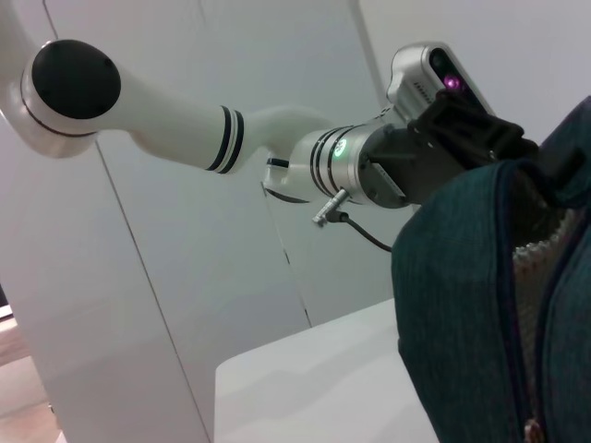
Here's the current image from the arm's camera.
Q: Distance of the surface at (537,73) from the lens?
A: 0.81 meters
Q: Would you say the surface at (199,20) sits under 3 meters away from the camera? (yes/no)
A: yes
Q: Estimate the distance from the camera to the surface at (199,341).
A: 1.53 meters
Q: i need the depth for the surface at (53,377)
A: 1.52 meters
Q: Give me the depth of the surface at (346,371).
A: 0.56 meters
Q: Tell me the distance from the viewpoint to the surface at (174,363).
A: 1.53 meters
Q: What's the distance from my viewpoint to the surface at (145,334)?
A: 1.52 meters
